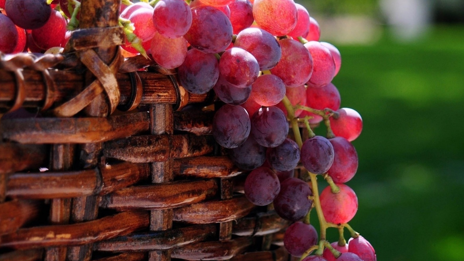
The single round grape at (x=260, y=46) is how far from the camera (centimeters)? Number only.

38.9

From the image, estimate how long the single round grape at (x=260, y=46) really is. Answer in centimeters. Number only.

2.1

